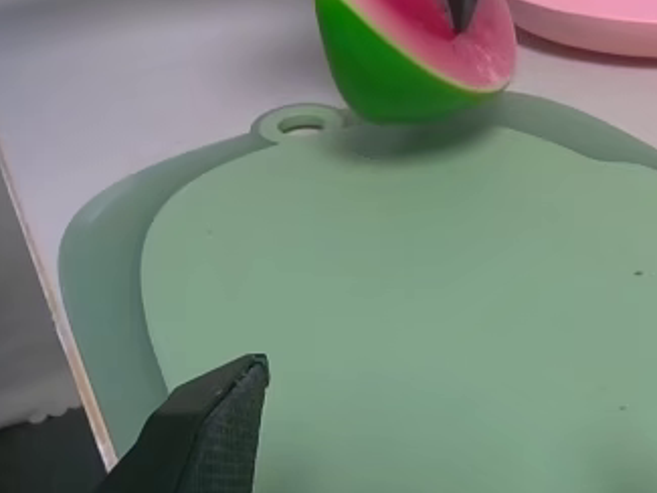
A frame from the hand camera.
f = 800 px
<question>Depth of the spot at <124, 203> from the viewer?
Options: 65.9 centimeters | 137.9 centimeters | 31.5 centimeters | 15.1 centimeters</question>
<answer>31.5 centimeters</answer>
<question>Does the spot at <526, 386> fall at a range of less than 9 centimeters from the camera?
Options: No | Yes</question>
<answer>No</answer>
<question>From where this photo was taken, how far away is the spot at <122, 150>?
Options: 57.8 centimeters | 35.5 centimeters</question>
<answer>35.5 centimeters</answer>
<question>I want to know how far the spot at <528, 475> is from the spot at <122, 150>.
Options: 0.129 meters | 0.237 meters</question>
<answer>0.237 meters</answer>
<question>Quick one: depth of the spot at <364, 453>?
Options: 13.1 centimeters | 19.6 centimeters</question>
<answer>19.6 centimeters</answer>
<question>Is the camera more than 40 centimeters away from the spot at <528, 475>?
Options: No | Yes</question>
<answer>No</answer>
